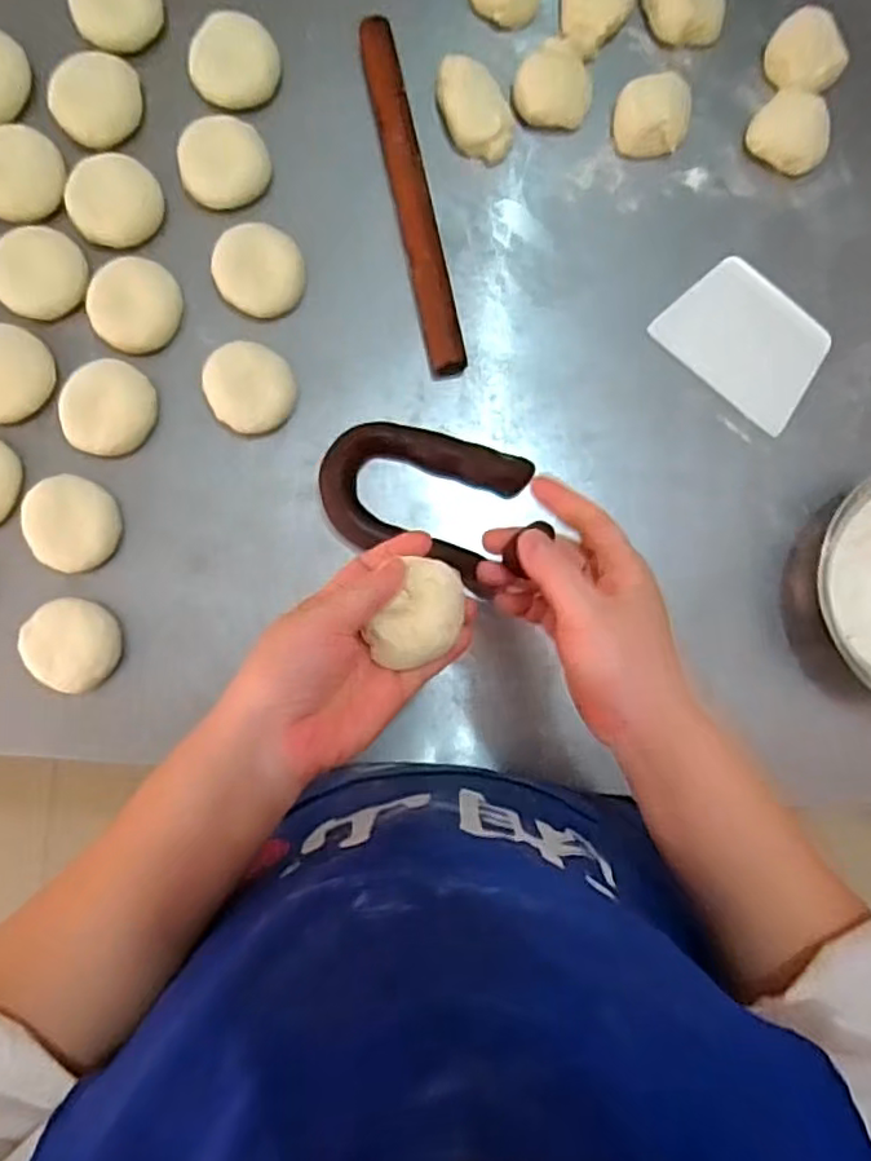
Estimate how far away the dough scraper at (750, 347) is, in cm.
61.0
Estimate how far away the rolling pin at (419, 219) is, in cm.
58.4
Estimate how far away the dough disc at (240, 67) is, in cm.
58.7
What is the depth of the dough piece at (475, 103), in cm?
58.9
